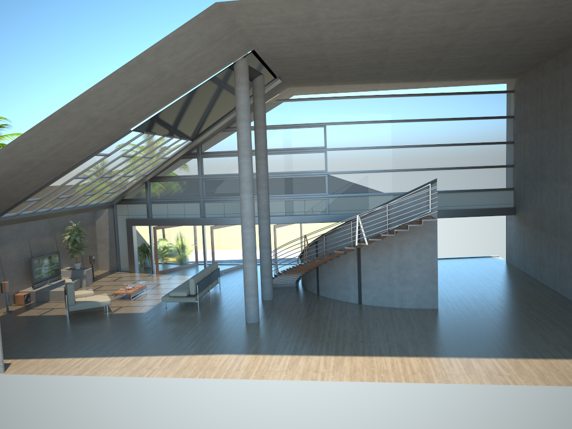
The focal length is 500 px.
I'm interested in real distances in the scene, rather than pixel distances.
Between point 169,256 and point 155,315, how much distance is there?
21.5 feet

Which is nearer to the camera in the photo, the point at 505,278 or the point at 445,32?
the point at 445,32

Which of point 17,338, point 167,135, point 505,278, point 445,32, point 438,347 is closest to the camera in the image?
point 438,347

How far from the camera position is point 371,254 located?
14258mm

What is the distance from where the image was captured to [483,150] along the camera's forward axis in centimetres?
1901

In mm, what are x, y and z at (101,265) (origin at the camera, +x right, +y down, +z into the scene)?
(-8011, 2225, 21561)

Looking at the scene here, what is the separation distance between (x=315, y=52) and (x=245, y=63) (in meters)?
1.96

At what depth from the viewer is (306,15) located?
10011mm

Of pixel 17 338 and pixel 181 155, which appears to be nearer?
pixel 17 338

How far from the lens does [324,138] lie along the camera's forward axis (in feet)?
61.8

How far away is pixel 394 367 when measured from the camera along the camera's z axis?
991 centimetres

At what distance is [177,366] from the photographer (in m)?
10.4

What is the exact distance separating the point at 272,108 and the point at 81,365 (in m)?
11.7

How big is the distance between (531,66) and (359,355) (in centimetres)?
1174

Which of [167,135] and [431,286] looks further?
[167,135]

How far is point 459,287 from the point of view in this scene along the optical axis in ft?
52.9

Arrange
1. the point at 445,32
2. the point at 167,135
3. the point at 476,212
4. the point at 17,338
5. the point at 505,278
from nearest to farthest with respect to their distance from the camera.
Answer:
the point at 445,32, the point at 17,338, the point at 167,135, the point at 505,278, the point at 476,212

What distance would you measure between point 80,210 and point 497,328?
14.5 metres

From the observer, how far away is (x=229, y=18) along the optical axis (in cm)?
1004

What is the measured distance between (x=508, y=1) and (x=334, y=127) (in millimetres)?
9556

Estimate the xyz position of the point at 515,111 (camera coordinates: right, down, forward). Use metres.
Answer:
(8.66, -3.86, 18.67)

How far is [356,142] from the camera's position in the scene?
18851mm

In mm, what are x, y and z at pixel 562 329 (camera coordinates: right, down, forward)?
(6569, 2737, 11756)
